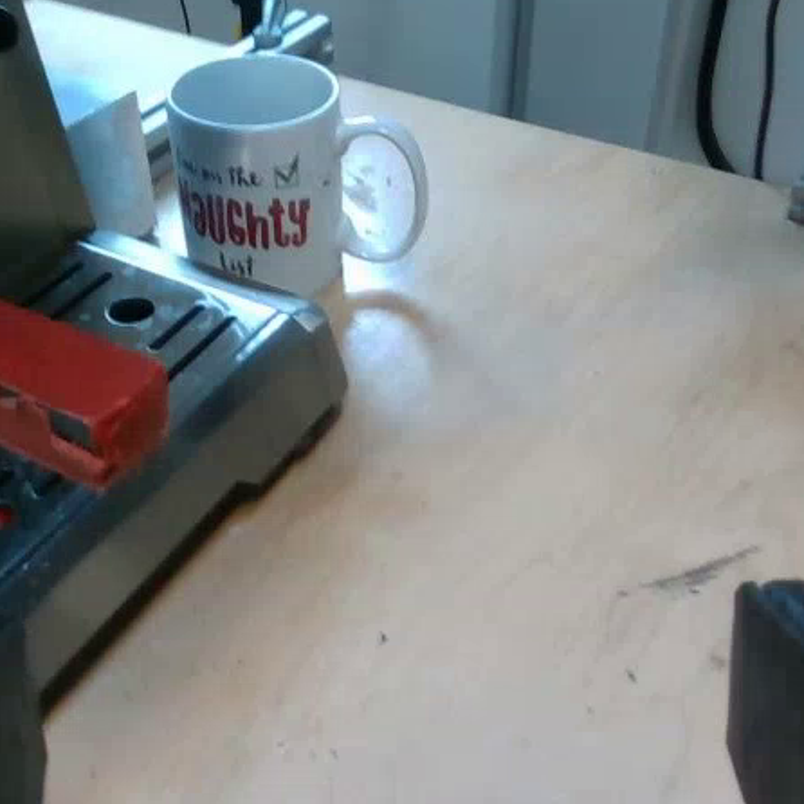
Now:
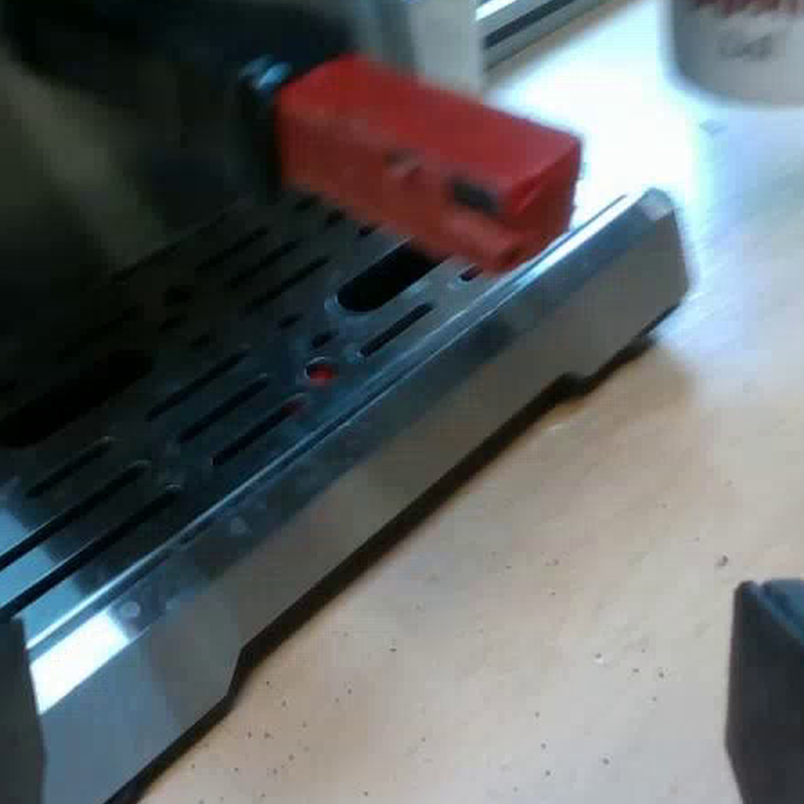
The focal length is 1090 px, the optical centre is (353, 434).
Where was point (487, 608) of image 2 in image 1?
[180, 716]
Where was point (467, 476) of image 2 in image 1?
[156, 590]
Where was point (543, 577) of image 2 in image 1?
[230, 678]
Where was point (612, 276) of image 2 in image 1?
[268, 394]
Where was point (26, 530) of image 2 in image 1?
out of view
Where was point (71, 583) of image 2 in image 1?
out of view
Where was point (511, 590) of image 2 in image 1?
[201, 695]
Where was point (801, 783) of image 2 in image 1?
on the gripper
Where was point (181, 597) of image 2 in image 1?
out of view
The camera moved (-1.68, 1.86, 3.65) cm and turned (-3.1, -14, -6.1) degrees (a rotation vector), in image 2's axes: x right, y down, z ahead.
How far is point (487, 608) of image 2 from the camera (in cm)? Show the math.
Same point in image 1: (180, 716)
Lens distortion: small
With the camera's turn undone = (180, 716) rotated by (3.1, 14, 6.1) degrees = (423, 645)
Parallax in x = 423 - 487 = -64 px
Pixels from centre = 423 - 353 = 70 px
Depth = (focal length * move right - pixels from centre * move ahead) / parallax = (1090 * (-1.68) - 70 * 3.65) / (-64) = (-1831.2 - 255.5) / (-64) = -2086.7 / (-64) = 32.6 cm
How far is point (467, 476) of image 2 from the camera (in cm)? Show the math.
Same point in image 1: (156, 590)
Lens distortion: small
With the camera's turn undone = (156, 590) rotated by (3.1, 14, 6.1) degrees = (412, 521)
Parallax in x = 412 - 467 = -55 px
Pixels from centre = 412 - 353 = 59 px
Depth = (focal length * move right - pixels from centre * move ahead) / parallax = (1090 * (-1.68) - 59 * 3.65) / (-55) = (-1831.2 - 215.35) / (-55) = -2046.55 / (-55) = 37.2 cm
